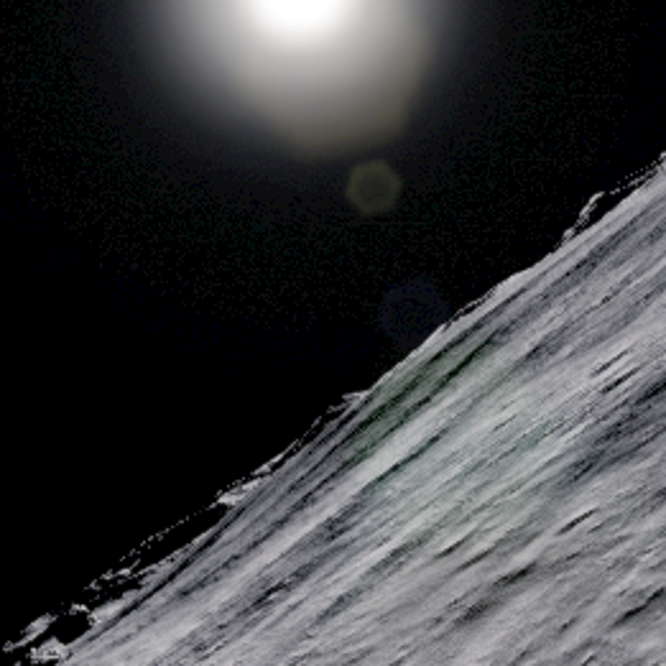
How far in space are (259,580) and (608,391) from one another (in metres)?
22.5

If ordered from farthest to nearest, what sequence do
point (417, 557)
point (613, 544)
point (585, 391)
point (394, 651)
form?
point (585, 391), point (417, 557), point (394, 651), point (613, 544)

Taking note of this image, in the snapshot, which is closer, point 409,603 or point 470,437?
point 409,603

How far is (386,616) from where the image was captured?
654 inches

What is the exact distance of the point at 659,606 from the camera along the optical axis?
8905 mm

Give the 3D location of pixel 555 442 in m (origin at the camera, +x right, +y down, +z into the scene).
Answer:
(5.38, 2.54, 19.52)

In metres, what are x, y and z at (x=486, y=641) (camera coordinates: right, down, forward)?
(2.17, 4.18, 11.65)

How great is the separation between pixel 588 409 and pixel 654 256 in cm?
1962

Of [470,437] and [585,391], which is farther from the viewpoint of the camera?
[470,437]

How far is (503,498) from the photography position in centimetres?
1826

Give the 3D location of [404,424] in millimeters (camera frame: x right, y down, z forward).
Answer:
(4947, 5783, 54231)

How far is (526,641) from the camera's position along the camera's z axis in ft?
34.9

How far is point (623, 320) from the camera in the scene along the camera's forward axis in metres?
28.0

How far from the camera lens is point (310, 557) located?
108ft

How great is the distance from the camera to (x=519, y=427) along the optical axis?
24914 millimetres

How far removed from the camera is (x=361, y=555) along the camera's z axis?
25.1 m

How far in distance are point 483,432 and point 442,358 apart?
137 feet

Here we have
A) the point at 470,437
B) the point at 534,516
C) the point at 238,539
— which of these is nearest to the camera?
the point at 534,516

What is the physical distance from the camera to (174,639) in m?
40.2

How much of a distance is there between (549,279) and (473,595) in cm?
5200

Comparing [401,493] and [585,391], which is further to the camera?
[401,493]

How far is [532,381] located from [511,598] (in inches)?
781

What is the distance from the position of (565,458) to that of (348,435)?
58.0 m
